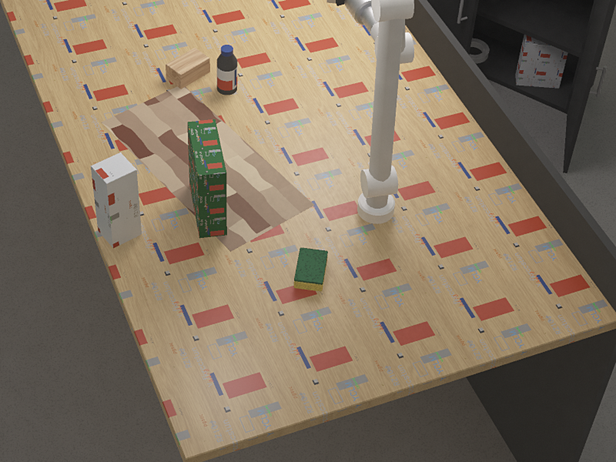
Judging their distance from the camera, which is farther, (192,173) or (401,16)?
(192,173)

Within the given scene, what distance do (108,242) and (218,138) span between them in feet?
1.091

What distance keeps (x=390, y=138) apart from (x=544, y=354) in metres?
0.737

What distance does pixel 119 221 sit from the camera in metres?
2.674

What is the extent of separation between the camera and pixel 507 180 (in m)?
2.919

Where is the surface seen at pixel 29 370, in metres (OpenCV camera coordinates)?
(-0.778, 0.391, 3.479)

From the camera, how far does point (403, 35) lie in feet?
8.419

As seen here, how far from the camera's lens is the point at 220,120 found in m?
3.015

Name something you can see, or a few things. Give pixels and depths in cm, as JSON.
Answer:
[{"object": "box", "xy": [207, 178], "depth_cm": 261.8}, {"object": "sponge", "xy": [310, 269], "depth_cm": 266.5}]

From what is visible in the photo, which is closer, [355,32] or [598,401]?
[598,401]

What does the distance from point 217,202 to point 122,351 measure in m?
1.010

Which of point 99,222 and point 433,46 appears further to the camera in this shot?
point 433,46

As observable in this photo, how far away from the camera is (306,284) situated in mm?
2649

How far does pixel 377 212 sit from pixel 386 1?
0.539 metres

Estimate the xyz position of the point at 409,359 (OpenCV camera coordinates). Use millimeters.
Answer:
(207, 264, 2548)

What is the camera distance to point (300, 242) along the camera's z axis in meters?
2.755

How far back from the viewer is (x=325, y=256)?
2.692 meters

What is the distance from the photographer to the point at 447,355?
2560 millimetres
